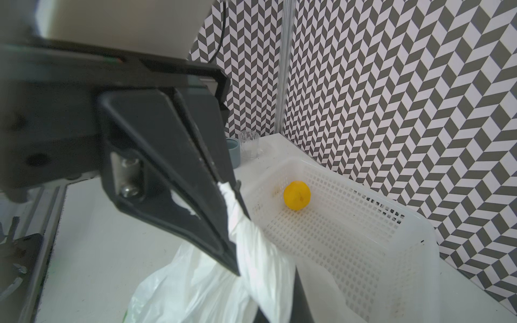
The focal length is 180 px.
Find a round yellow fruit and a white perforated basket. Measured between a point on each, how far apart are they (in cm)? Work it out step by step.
Round yellow fruit: pixel (297, 195), depth ≈ 46.8 cm
White perforated basket: pixel (431, 232), depth ≈ 35.4 cm
Difference across the image ≈ 24.9 cm
Depth difference = 46.8 - 35.4 = 11.4 cm
Total distance = sqrt(difference across the image^2 + depth difference^2) = sqrt(24.9^2 + 11.4^2) = 27.4 cm
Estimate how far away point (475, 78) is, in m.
0.32
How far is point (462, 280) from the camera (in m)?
0.41
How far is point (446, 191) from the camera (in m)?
0.39
